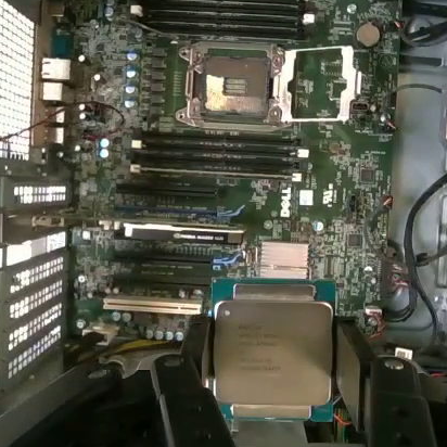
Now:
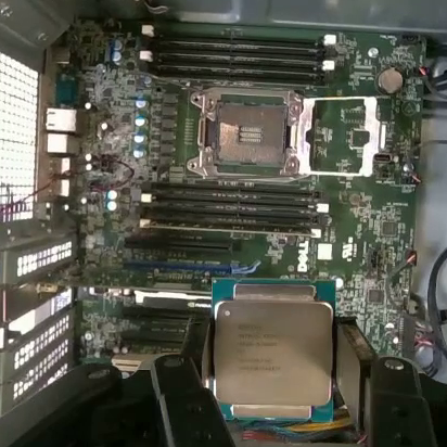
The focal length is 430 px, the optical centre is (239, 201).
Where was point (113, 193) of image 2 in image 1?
[105, 141]
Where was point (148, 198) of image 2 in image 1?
[138, 144]
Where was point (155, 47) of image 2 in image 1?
[145, 3]
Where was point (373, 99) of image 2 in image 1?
[350, 48]
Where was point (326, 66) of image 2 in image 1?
[305, 19]
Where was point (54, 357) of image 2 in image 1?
[49, 293]
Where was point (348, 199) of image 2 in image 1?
[328, 147]
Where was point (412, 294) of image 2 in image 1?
[390, 240]
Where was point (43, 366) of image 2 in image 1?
[39, 298]
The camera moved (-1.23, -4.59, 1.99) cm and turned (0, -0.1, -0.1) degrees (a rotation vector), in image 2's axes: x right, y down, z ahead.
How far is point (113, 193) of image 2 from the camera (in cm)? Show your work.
Match in image 1: (105, 141)
Lens distortion: small
Without the rotation = (105, 141) rotated by (0, 0.1, 0.1) degrees = (106, 141)
Disparity in y = 141 - 193 = -52 px
Pixels from centre = 141 - 201 = -60 px
Depth = (focal length · move down - pixels from centre · move ahead) / disparity = (430 · (-4.59) - (-60) · 1.99) / (-52) = (-1973.7 - (-119.4)) / (-52) = -1854.3 / (-52) = 35.7 cm
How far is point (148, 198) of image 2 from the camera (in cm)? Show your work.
Match in image 1: (138, 144)
Lens distortion: small
Without the rotation = (138, 144) rotated by (0, 0.1, 0.1) degrees = (139, 144)
Disparity in y = 144 - 198 = -54 px
Pixels from centre = 144 - 201 = -57 px
Depth = (focal length · move down - pixels from centre · move ahead) / disparity = (430 · (-4.59) - (-57) · 1.99) / (-54) = (-1973.7 - (-113.43)) / (-54) = -1860.27 / (-54) = 34.4 cm
